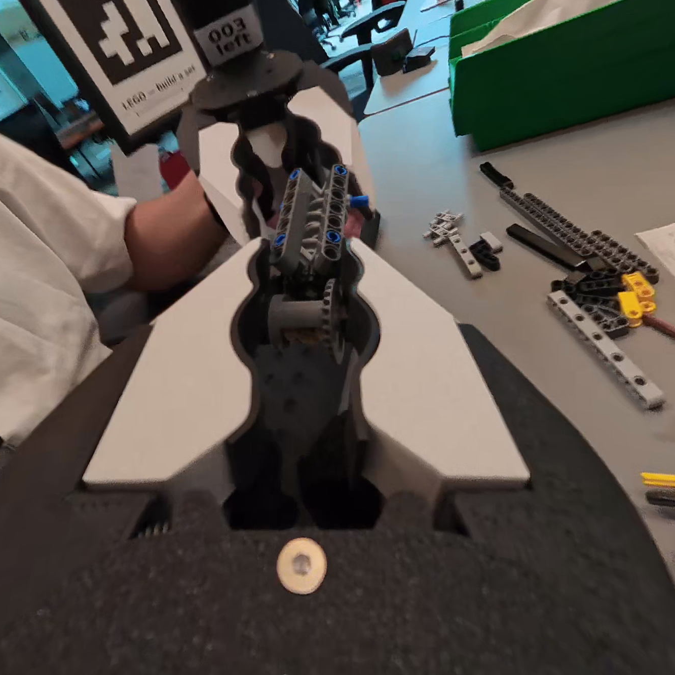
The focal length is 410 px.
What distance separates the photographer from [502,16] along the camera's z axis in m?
0.48

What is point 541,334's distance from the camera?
0.864ft

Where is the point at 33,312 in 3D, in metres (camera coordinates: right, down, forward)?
(-0.248, -0.022, 0.314)

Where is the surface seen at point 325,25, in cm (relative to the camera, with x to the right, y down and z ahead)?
(-13.0, -318.3, 375.1)

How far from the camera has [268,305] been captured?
0.14 meters

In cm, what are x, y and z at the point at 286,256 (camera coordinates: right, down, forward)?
(-1.8, -2.9, 13.8)

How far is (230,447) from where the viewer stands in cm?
7.0

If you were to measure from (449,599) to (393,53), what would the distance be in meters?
0.91

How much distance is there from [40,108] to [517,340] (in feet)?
6.97

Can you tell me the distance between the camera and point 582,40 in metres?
0.33

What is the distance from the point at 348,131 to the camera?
0.20m

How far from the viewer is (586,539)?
0.06 meters

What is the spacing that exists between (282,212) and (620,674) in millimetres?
140

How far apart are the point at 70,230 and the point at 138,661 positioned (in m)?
0.45

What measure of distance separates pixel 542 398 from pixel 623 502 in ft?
0.06

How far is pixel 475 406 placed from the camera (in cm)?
7.9

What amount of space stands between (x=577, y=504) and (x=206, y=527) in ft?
0.17

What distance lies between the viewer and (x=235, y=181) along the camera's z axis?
7.65 inches
